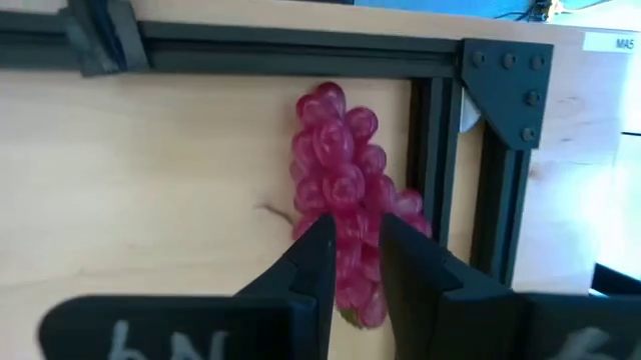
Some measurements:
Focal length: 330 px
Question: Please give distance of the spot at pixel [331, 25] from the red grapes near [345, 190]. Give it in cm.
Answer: ~8.5 cm

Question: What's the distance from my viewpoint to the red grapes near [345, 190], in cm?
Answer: ~14.1 cm

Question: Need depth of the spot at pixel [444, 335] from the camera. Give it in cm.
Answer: ~6.0 cm

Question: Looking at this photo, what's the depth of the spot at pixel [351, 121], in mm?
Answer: ~153 mm

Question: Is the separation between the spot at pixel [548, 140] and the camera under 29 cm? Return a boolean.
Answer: true

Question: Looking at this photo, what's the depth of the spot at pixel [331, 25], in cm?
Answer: ~16.3 cm

